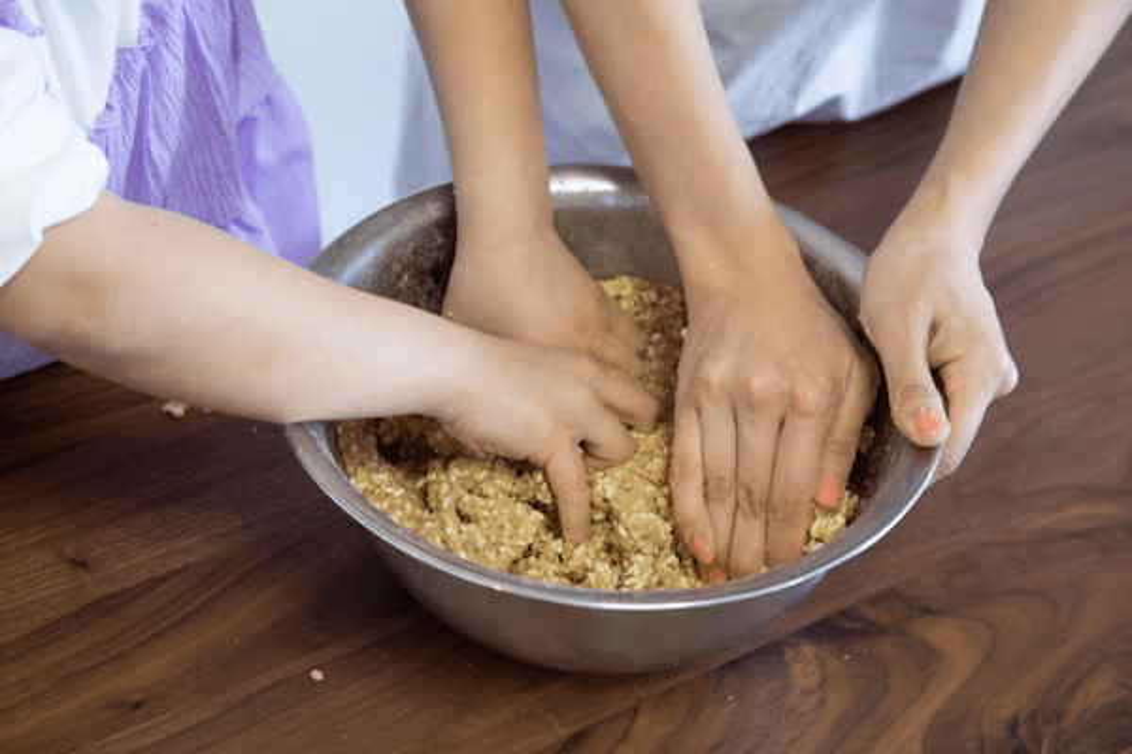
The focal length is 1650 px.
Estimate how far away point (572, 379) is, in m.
0.890
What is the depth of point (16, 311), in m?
0.719
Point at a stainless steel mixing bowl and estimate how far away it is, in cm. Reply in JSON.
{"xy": [565, 609], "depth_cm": 73.9}
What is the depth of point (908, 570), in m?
0.907
